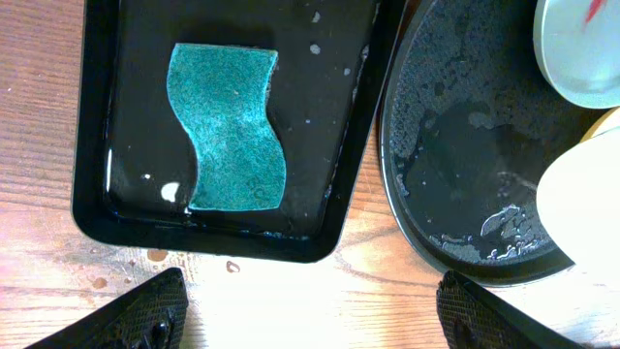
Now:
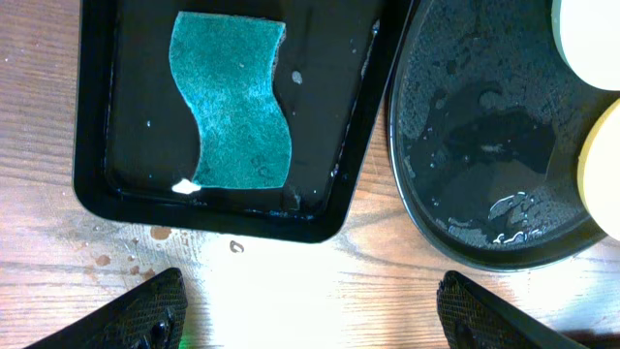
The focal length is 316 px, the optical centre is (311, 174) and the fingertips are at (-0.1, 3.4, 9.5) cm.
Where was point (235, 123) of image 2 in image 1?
[231, 148]
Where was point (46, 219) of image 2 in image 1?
[44, 243]
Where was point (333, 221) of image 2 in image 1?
[328, 240]
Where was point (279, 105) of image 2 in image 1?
[273, 128]
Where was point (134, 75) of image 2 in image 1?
[132, 102]
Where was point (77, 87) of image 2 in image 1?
[77, 114]
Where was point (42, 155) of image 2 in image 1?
[40, 180]
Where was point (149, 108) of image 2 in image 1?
[148, 132]
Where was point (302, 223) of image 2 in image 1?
[297, 243]
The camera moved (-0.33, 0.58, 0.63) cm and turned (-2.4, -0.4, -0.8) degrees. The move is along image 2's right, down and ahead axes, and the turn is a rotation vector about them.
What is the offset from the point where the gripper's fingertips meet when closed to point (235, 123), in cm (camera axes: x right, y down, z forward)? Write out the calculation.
Match in image 1: (231, 148)
Lens distortion: small, but the shift is too small to rely on once the turn is undone
Depth ≈ 23.9 cm
Right of the camera = (x − centre x) × depth ÷ focal length = (235 − 311) × 23.9 ÷ 316 = -5.7 cm
Down from the camera = (y − centre y) × depth ÷ focal length = (123 − 174) × 23.9 ÷ 316 = -3.9 cm
From the fingertips = (right, down, depth) − fingertips = (-5.7, -3.9, 23.9) − (-0.1, 3.4, 9.5) = (-5.6, -7.3, 14.4) cm
Between the fingers? no
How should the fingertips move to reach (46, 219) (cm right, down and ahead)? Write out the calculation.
Match in image 1: (44, 243)
Lens distortion: small
With the camera's turn undone = (44, 243) rotated by (2.4, 0.4, 0.8) degrees = (49, 225)
Parallax in y = 225 − 219 = 6 px, too small to triangulate
Depth ≈ 23.3 cm
Right of the camera ≈ -19.8 cm
Down from the camera ≈ 3.4 cm
From the fingertips = (right, down, depth) − fingertips = (-19.8, 3.4, 23.3) − (-0.1, 3.4, 9.5) = (-19.7, 0.0, 13.8) cm
Between the fingers? no
